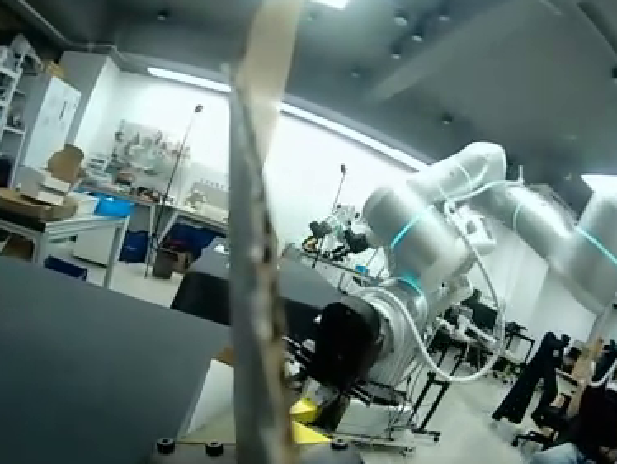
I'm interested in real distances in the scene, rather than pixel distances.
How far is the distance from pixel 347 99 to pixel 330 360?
181.07 inches

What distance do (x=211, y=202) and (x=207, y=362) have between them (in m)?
4.23

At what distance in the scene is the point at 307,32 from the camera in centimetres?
357.6

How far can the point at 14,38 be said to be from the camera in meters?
2.04

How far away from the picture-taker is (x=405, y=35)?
3058 mm

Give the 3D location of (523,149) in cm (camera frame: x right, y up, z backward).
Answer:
(315.6, 130.8, -427.0)

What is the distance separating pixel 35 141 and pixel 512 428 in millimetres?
5606

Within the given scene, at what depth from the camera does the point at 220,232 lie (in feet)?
13.50

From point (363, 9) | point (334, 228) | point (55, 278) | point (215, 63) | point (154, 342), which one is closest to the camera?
point (154, 342)

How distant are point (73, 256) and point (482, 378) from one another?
5230 millimetres

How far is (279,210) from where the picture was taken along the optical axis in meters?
4.76

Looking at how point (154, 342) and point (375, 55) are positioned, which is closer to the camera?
point (154, 342)

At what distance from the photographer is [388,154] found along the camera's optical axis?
5161mm

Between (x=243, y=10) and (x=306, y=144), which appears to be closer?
(x=243, y=10)

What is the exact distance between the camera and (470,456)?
1841 mm

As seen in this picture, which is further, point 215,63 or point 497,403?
point 215,63

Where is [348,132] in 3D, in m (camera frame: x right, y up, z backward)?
(0.595, 1.402, -4.764)

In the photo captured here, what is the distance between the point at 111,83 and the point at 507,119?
521.6 cm

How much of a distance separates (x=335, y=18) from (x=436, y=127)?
2.42 metres

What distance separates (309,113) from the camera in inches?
175.06

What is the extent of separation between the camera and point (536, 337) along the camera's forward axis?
4588mm

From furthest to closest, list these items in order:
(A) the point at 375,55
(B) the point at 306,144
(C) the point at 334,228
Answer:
(B) the point at 306,144 → (A) the point at 375,55 → (C) the point at 334,228

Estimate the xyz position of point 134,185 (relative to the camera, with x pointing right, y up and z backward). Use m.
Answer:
(-2.292, 0.690, -4.230)
